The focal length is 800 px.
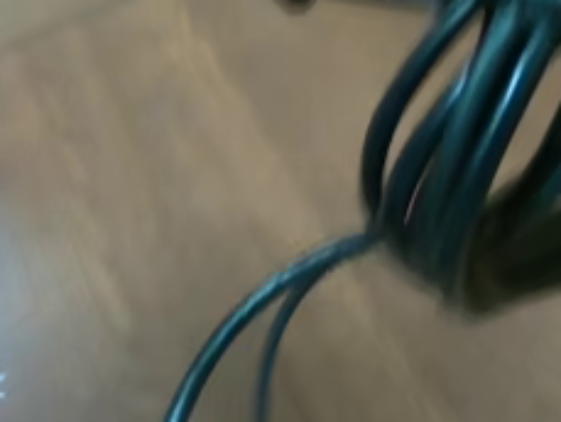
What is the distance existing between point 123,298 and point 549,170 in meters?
0.556

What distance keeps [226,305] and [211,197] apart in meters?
0.114

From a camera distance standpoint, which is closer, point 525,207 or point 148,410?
point 525,207

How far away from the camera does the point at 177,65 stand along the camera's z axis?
2.725 ft

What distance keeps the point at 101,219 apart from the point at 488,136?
2.044 feet

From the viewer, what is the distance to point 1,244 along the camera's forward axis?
0.718 meters

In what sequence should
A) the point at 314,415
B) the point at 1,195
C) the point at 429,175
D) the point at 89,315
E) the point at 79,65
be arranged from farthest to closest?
the point at 79,65
the point at 1,195
the point at 89,315
the point at 314,415
the point at 429,175

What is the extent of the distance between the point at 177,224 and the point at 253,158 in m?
0.090

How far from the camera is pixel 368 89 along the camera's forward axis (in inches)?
29.07

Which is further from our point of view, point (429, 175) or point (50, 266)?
point (50, 266)

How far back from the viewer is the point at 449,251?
0.127m

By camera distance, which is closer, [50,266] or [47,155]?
[50,266]

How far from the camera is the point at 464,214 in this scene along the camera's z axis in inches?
4.76

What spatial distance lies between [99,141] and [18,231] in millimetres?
115

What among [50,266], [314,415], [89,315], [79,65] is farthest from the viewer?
[79,65]

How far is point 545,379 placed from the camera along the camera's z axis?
0.520m

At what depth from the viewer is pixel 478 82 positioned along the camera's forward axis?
114mm

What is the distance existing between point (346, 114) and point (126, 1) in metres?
0.359

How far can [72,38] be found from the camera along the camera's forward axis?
909 millimetres

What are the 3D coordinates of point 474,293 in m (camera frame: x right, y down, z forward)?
(0.034, 0.014, 0.137)

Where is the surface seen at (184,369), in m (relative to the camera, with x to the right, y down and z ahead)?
(-0.066, 0.110, 0.591)

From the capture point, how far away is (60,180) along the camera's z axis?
756mm

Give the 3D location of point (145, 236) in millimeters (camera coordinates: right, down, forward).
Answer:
(-110, 19, 684)
